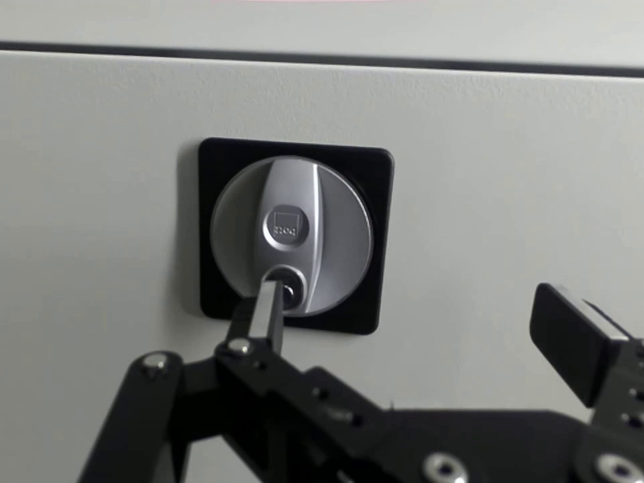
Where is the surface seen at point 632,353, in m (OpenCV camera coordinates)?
(0.072, 0.026, 0.108)

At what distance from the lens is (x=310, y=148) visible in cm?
21.6

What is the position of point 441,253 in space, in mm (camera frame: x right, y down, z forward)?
(58, 6, 223)

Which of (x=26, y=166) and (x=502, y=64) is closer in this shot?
(x=502, y=64)

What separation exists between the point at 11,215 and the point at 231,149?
128 millimetres

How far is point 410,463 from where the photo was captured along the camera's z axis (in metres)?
0.07

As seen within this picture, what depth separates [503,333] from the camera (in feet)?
0.75

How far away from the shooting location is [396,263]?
0.742 feet

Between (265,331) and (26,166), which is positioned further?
(26,166)

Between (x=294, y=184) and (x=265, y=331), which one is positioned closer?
(x=265, y=331)

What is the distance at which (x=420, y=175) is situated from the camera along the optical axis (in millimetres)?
217

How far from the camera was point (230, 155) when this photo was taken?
221 millimetres

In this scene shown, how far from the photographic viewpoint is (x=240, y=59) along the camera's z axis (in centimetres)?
21.8

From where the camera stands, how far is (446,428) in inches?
3.30

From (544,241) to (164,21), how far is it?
20.7 cm

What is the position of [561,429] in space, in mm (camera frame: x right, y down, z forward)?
(43, 34, 84)

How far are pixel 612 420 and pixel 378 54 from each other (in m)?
0.18

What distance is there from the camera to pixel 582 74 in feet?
0.67

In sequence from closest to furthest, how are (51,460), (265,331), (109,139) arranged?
(265,331) → (109,139) → (51,460)

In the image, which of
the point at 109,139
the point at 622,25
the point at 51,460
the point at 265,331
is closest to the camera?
the point at 265,331

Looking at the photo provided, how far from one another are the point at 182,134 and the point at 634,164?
0.21m

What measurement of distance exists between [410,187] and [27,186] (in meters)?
0.20

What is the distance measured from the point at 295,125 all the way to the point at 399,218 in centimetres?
6.7
